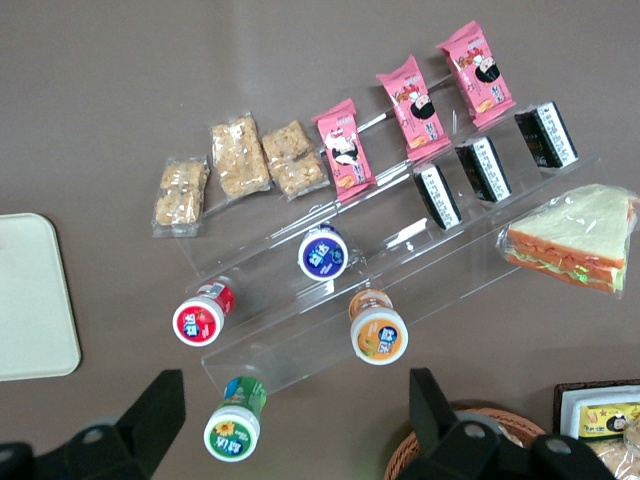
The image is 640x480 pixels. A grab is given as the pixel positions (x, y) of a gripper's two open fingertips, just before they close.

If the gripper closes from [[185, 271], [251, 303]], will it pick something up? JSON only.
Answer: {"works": false, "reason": "slips"}

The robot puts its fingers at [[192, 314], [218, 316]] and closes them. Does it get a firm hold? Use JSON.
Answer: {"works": false, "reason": "too_narrow"}

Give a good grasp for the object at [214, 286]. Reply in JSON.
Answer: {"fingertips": [[180, 294], [228, 334]]}

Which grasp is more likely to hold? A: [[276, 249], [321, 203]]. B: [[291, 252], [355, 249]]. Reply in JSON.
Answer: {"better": "B", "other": "slips"}

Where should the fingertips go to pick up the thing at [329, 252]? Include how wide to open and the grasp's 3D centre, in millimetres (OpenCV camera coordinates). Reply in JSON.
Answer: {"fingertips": [[292, 250], [354, 253]], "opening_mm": 72, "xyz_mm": [-1, 13, 452]}

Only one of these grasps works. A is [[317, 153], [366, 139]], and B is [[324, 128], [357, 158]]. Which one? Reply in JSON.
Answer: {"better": "A", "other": "too_narrow"}

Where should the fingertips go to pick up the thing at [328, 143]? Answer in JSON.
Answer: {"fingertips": [[322, 165], [368, 148]]}

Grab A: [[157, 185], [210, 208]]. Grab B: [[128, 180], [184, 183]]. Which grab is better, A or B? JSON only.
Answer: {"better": "A", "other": "finger_hits_object"}

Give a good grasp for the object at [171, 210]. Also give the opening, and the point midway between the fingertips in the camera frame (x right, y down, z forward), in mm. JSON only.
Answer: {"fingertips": [[154, 193], [211, 200]], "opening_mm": 85, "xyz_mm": [-209, -64, 567]}

